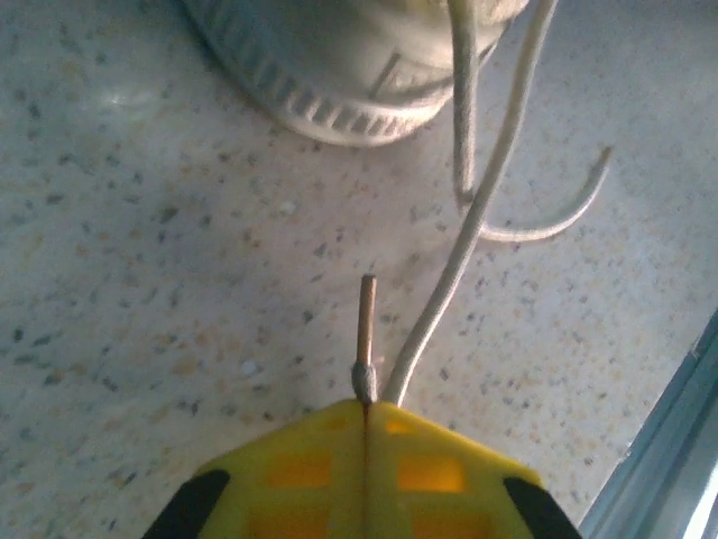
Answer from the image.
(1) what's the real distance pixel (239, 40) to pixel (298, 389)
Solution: 8.5 centimeters
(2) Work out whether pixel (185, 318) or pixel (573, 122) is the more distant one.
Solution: pixel (573, 122)
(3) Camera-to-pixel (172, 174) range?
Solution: 9.9 centimeters
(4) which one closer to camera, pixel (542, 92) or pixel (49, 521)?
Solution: pixel (49, 521)
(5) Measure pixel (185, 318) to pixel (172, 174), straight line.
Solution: 3.3 centimeters
